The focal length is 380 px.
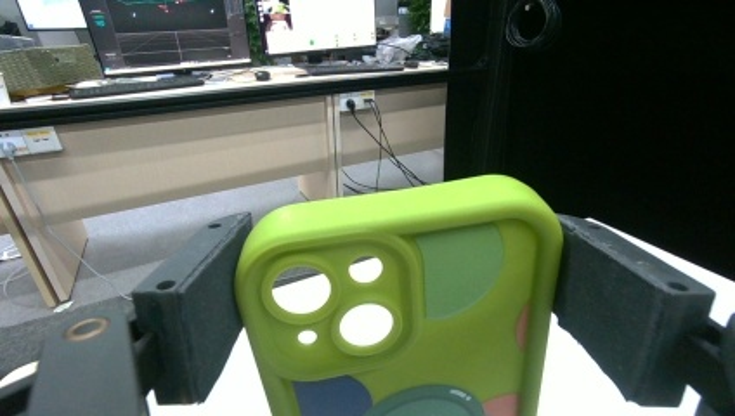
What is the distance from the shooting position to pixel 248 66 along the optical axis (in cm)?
180.3

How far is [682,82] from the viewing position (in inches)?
36.74

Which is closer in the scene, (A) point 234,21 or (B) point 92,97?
(B) point 92,97

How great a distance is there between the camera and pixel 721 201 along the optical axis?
2.981ft

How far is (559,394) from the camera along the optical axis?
1.121 ft

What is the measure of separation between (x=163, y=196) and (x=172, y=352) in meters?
1.665

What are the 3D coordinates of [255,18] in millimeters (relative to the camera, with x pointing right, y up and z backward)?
(-509, 879, -1722)

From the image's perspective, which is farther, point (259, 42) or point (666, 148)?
point (259, 42)

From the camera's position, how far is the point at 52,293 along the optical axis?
4.645ft

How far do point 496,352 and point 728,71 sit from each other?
115.4 cm

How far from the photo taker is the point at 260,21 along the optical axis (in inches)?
67.49

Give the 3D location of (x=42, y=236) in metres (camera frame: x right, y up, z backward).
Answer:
(-1.164, -0.099, -1.341)

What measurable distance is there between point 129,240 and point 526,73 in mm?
1967

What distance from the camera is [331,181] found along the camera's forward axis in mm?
1835

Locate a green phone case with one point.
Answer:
[408, 304]

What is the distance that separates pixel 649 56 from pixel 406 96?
990 millimetres

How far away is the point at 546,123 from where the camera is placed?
4.285 feet

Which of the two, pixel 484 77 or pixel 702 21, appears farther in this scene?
pixel 484 77
